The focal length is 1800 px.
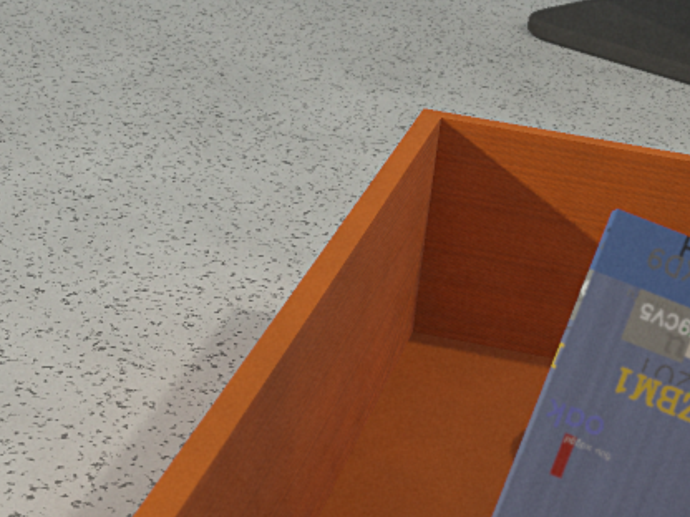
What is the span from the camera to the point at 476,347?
22.36 inches

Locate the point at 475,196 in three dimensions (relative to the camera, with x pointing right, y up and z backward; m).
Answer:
(0.040, 0.019, -0.553)

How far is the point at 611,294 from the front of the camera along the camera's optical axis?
0.32 metres

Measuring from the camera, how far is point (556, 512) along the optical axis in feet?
1.04

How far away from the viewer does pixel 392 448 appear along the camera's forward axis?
0.50 metres

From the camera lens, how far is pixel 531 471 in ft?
1.04

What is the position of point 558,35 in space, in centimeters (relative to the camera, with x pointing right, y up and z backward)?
(11.3, 11.9, -94.9)

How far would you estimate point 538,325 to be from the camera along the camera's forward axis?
1.848 ft

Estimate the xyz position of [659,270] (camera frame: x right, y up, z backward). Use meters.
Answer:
(0.056, -0.002, -0.315)

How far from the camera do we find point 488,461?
0.50m

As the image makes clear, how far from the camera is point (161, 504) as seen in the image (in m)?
0.31

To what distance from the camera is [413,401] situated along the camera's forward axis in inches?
20.73
